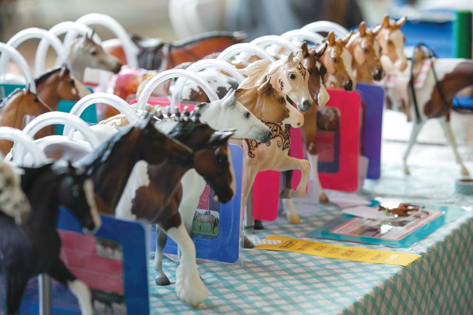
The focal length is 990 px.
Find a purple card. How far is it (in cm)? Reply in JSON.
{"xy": [371, 125], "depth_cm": 135.0}
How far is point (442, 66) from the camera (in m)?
1.37
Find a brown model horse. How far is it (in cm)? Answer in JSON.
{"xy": [178, 49], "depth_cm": 153.1}
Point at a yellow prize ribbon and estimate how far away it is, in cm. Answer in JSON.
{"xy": [338, 251], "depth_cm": 110.1}
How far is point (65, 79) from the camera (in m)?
1.21
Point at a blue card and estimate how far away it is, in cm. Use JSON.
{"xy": [223, 218], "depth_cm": 104.3}
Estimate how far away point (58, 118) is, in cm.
91.6
